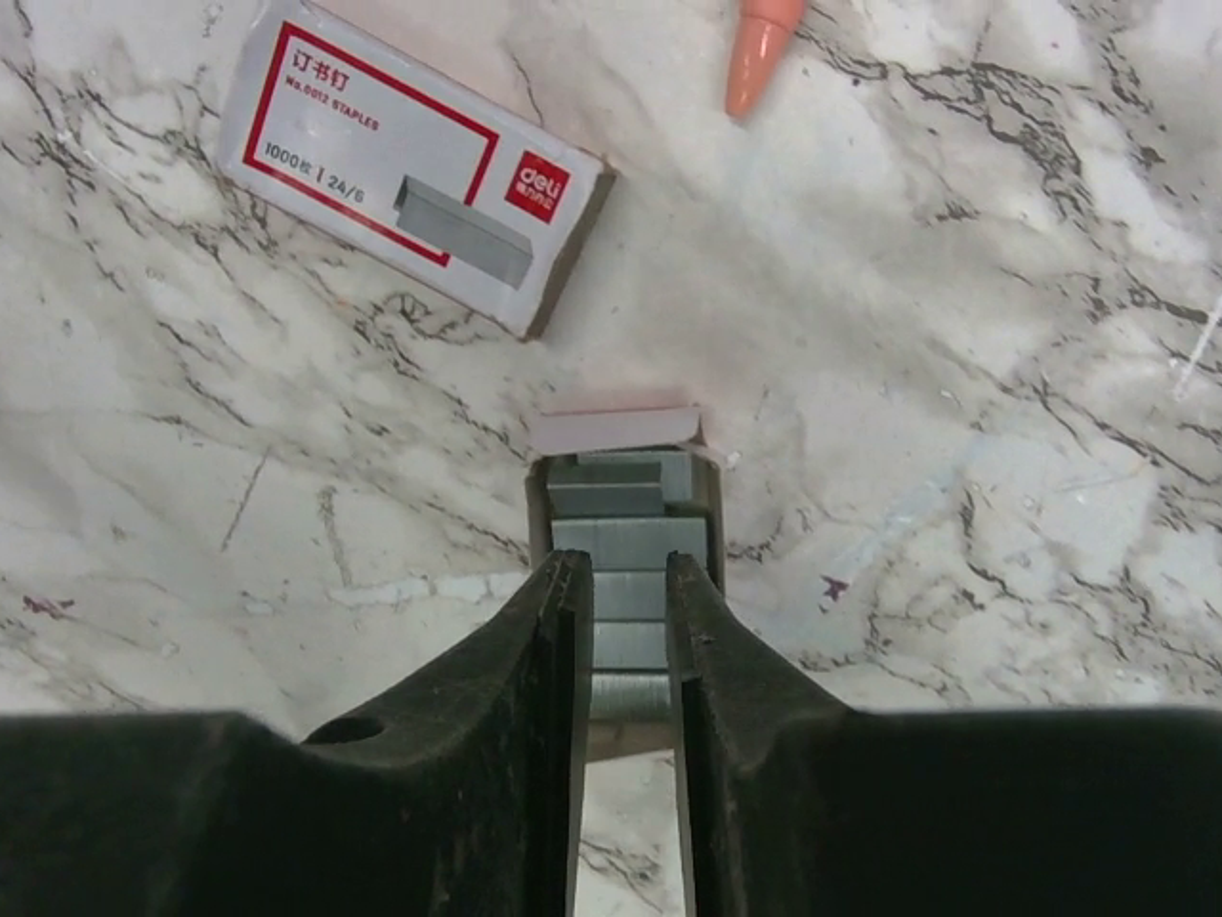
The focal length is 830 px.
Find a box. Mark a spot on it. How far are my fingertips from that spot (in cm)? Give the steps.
Where the fingertips would meet: pixel (627, 568), depth ≈ 14.9 cm
Box: pixel (361, 142), depth ≈ 15.3 cm
Forward = object depth − fingertip depth = 15.3 − 14.9 = 0.4 cm
Right of the fingertips ≈ -4.9 cm
Down from the fingertips ≈ -7.8 cm
Total distance = √(forward² + right² + down²) = √(0.4² + (-4.9)² + (-7.8)²) = 9.2 cm
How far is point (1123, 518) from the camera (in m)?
0.18
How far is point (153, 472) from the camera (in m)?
0.20
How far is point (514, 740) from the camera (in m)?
0.08
